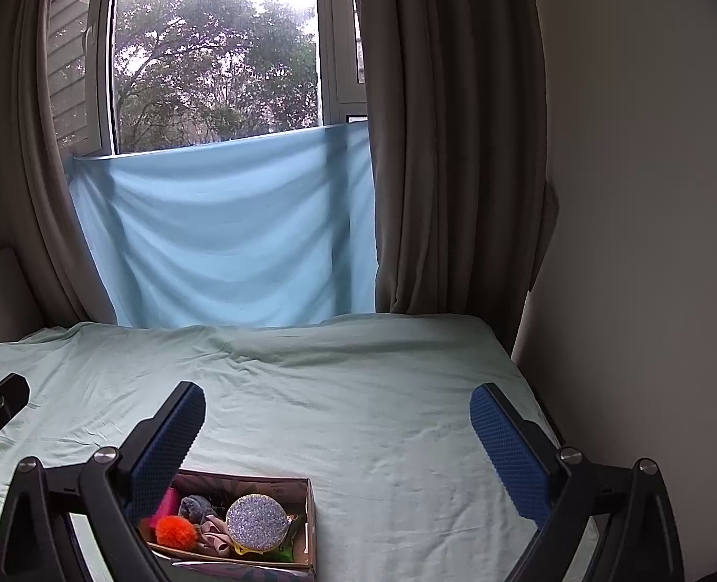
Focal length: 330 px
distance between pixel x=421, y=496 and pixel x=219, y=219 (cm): 103.9
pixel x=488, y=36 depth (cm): 68.1
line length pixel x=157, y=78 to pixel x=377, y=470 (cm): 138.4
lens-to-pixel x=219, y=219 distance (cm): 104.9
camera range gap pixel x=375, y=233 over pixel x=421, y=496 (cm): 43.7
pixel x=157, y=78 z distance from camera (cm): 80.2
